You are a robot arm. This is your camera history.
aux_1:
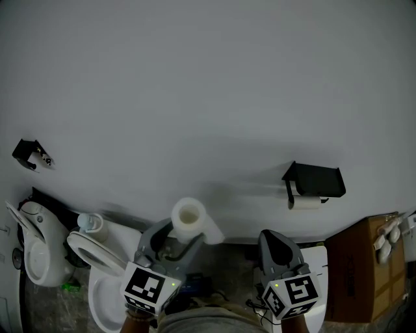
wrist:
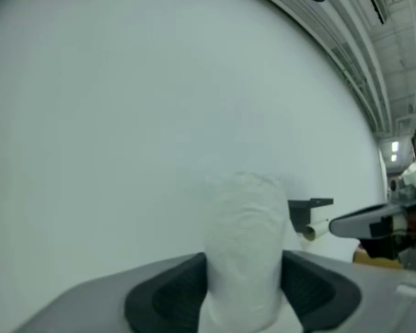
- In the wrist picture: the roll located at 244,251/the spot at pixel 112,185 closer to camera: the roll located at 244,251
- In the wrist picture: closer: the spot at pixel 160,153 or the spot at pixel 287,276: the spot at pixel 287,276
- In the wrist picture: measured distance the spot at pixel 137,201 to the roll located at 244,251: 21.6 centimeters
